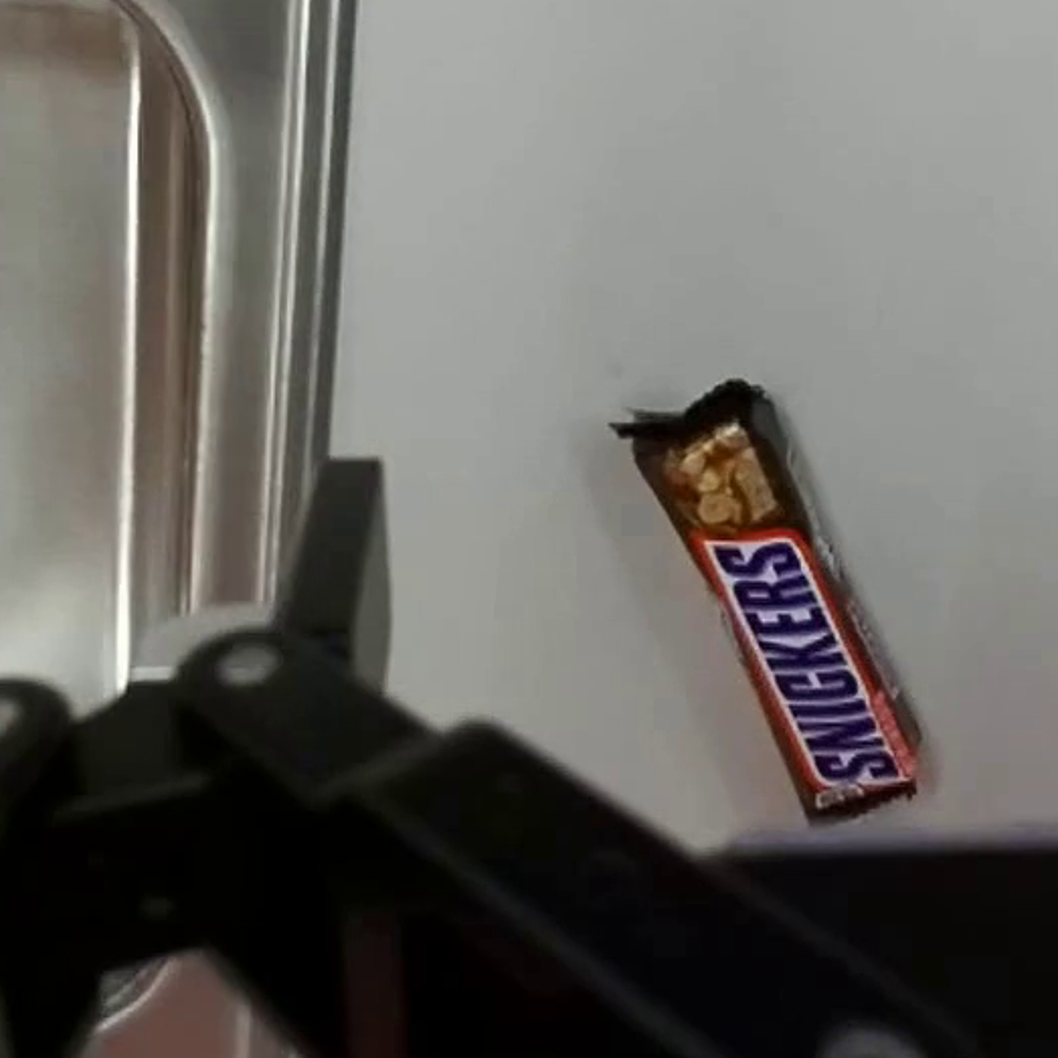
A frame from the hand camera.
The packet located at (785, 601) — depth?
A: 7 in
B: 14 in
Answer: B: 14 in
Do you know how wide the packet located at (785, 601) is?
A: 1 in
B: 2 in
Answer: A: 1 in
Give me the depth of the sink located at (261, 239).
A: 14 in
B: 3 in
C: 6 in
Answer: A: 14 in
